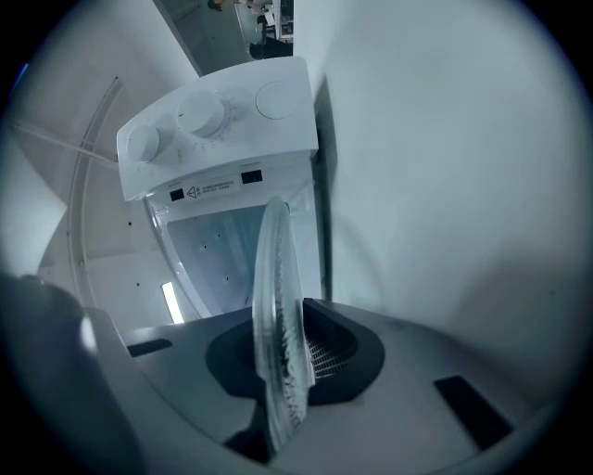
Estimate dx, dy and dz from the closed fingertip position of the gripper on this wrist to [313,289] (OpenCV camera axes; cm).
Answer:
(3.0, 2.9, 8.9)

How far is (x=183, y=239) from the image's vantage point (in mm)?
181

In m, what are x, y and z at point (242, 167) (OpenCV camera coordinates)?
(-0.057, -0.068, 0.130)

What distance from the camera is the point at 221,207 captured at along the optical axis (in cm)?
14.6

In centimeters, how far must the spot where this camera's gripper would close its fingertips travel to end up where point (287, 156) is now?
12.7

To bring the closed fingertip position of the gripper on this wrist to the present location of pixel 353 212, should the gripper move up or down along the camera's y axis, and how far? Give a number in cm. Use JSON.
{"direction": "up", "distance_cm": 7.0}

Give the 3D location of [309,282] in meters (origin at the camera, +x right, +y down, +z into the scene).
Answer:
(0.017, 0.068, 0.189)

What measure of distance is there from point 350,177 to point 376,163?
0.037m

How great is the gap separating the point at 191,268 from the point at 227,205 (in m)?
0.133

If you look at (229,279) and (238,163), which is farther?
(229,279)

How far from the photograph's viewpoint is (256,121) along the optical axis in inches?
3.60

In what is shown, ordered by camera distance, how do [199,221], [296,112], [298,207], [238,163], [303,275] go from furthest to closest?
[199,221]
[303,275]
[298,207]
[238,163]
[296,112]

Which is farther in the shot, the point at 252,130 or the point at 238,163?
the point at 238,163

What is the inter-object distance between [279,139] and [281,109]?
0.99 inches

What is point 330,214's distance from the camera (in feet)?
0.563

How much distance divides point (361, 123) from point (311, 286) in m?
0.189

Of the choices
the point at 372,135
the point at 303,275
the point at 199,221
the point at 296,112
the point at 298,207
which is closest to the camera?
the point at 372,135

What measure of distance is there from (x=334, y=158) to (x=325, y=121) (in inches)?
1.69

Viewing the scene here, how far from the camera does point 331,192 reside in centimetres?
15.3

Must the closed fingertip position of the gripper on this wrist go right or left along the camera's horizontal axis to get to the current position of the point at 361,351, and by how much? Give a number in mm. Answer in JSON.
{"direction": "right", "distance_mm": 35}

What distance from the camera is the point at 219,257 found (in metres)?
0.316

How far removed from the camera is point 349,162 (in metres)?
0.094

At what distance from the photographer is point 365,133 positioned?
6.4cm

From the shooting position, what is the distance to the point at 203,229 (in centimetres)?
25.6

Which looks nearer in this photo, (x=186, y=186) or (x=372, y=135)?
(x=372, y=135)

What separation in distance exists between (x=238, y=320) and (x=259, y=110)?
14.7cm

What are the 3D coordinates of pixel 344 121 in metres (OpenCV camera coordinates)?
(0.034, -0.083, 0.084)
